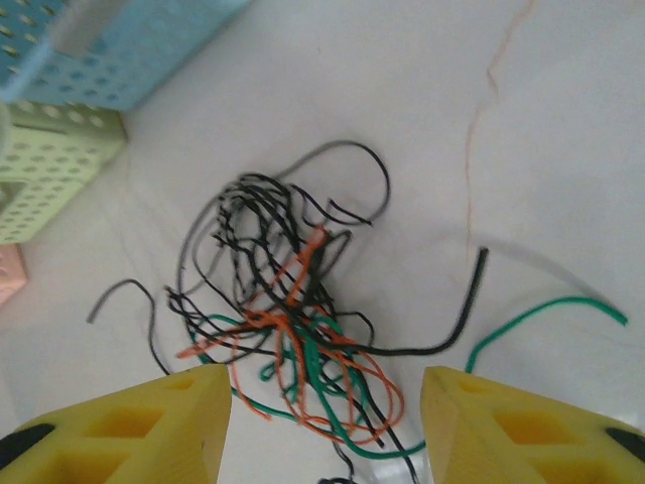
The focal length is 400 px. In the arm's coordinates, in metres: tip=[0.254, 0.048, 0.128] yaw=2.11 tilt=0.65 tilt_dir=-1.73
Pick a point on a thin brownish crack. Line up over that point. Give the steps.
Thin brownish crack: pixel (471, 128)
Spot straight below the gripper: (444, 298)
Error right in the image ≈ 0.011 m
Error up in the image ≈ 0.080 m
Image right, in the arm's axes = (cos(yaw), sin(yaw)) = (cos(2.11), sin(2.11)) = (-0.513, 0.858)
Image up, in the arm's axes = (-sin(yaw), cos(yaw)) = (-0.858, -0.513)
Move = error right * image right + error up * image up = 0.011 * (-0.513, 0.858) + 0.080 * (-0.858, -0.513) = (-0.074, -0.032) m
Goal = tip + move = (0.254, 0.048) + (-0.074, -0.032) = (0.180, 0.016) m
Length of the move = sqrt((-0.074)^2 + (-0.032)^2) = 0.081 m
Lined up before the move (within 0.02 m)? 0.081 >= 0.02, so no
